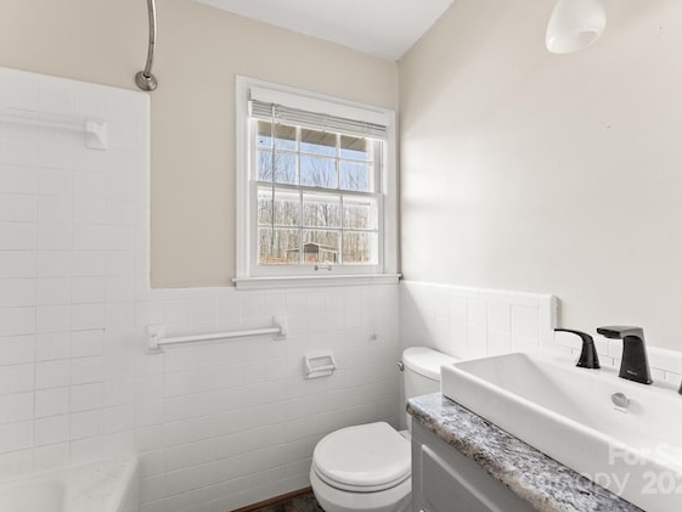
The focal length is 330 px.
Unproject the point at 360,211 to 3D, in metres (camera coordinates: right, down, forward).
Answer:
(0.12, -0.28, 2.02)

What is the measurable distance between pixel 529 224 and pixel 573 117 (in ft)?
1.26

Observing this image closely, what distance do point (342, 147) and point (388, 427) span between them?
156 centimetres

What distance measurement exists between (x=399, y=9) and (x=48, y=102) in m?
1.66

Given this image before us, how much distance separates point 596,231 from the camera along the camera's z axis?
1030 millimetres

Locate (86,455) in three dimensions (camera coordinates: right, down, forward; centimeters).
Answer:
(-107, 84, 139)

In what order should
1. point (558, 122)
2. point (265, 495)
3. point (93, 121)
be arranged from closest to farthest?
1. point (558, 122)
2. point (93, 121)
3. point (265, 495)

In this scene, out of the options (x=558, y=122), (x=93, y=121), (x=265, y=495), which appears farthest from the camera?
(x=265, y=495)

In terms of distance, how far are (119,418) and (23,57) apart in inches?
61.2

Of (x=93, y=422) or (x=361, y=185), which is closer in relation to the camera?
(x=93, y=422)

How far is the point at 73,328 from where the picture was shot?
1.38 meters

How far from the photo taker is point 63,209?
1367 mm

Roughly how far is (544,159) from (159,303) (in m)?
1.71

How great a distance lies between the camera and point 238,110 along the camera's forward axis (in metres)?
1.68

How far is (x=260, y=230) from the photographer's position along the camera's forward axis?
5.80 ft

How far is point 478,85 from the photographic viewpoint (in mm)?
1477

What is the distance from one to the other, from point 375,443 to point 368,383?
459 mm

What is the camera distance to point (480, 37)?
1469mm

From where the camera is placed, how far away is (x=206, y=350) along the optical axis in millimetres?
1584

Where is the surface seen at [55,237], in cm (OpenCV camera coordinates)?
(-117, -8, 136)

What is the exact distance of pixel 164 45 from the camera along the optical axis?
5.07ft

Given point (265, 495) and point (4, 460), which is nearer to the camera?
point (4, 460)

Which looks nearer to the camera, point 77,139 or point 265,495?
point 77,139
